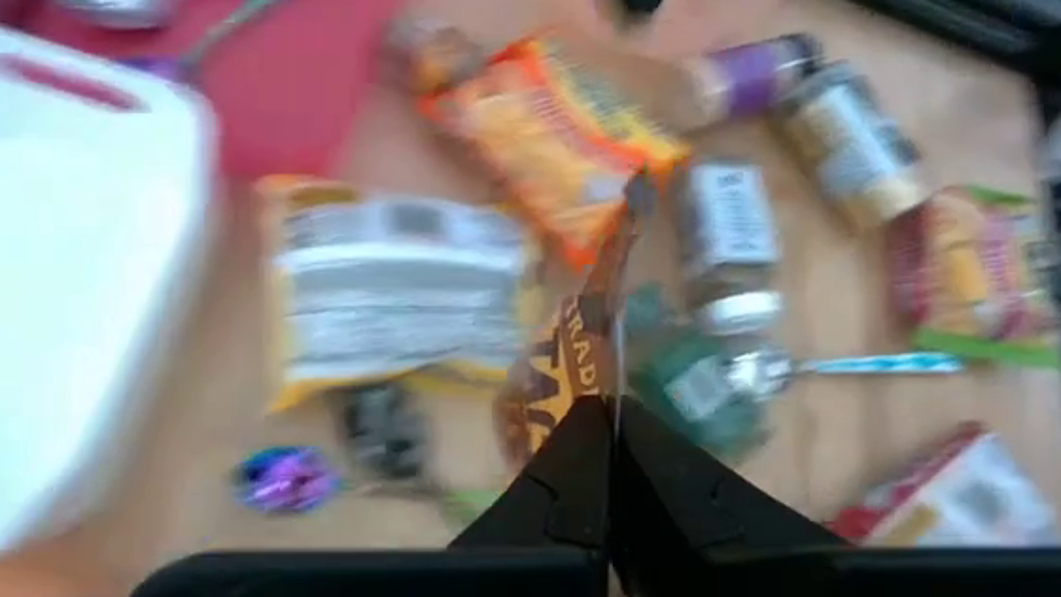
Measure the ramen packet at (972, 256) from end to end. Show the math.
Actual size ≈ 12.6 cm
Edge pixels: (969, 185), (977, 357)
Size in pixels = √((977 - 969)² + (357 - 185)²) = 172 px
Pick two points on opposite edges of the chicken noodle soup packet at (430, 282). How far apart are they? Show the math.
Actual size ≈ 12.4 cm
Edge pixels: (270, 293), (521, 276)
Size in pixels = √((521 - 270)² + (293 - 276)²) = 252 px
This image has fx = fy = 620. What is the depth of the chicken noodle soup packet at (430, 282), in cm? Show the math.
Distance = focal length × actual size / size in pixels = 620 × 12.4 / 252 = 30.5 cm
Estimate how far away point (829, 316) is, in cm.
41.3
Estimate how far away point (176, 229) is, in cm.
26.1
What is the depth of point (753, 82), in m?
0.407
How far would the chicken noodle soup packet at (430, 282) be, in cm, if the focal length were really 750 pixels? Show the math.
Distance = focal length × actual size / size in pixels = 750 × 12.4 / 252 = 36.9 cm
